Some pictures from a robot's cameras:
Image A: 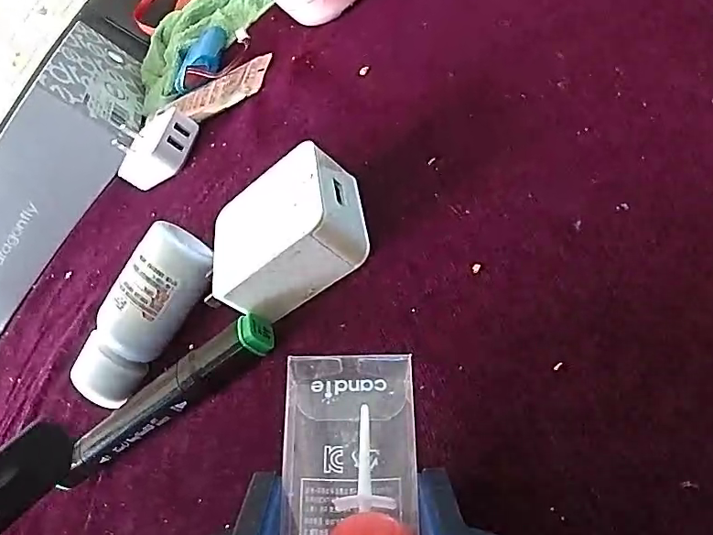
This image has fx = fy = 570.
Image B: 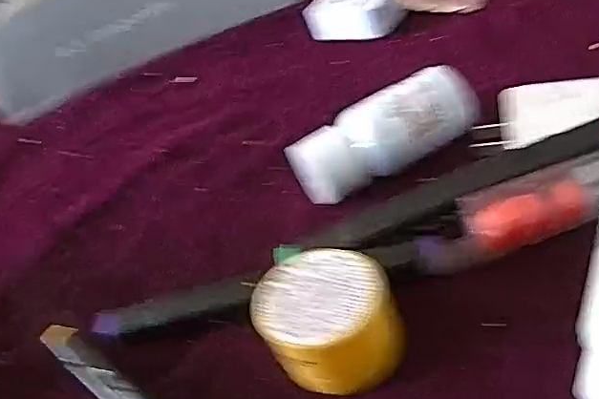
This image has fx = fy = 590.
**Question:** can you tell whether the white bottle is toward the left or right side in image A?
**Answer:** left

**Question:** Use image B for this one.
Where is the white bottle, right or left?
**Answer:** right

